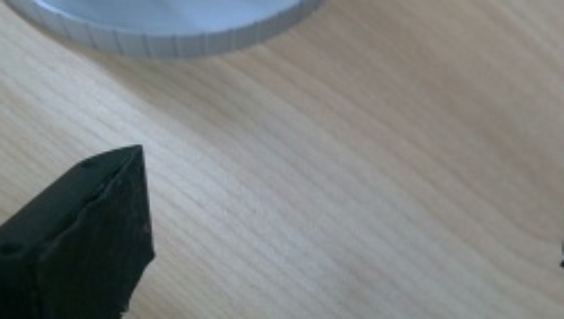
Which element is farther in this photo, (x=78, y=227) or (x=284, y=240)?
(x=284, y=240)

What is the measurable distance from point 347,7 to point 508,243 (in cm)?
11.3

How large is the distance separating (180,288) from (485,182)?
11.7cm

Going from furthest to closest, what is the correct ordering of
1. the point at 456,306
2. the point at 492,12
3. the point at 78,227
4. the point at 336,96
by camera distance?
the point at 492,12 > the point at 336,96 > the point at 456,306 > the point at 78,227

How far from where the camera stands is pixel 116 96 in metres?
0.18

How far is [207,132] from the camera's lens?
179 mm

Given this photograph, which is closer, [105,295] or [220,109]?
[105,295]

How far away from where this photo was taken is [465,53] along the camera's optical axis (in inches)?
7.96

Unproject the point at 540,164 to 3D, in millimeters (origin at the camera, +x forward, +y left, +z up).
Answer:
(189, -103, -2)

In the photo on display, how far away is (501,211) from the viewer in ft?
0.59

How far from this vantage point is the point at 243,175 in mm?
176

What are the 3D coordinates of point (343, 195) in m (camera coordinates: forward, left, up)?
(0.177, -0.022, -0.013)

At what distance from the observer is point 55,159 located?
0.561 feet

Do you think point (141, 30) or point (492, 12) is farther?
point (492, 12)

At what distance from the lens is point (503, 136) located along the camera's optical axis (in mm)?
191

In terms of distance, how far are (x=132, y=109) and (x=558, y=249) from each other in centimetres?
16.5

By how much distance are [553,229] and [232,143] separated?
0.12m

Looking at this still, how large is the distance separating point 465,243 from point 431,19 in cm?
9.6

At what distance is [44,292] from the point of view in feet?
0.21

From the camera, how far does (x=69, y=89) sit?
0.589 feet

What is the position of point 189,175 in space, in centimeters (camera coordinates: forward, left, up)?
(17.4, 3.2, -0.5)

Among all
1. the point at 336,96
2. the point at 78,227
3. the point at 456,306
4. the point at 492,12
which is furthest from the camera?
the point at 492,12

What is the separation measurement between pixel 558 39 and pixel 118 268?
0.21m
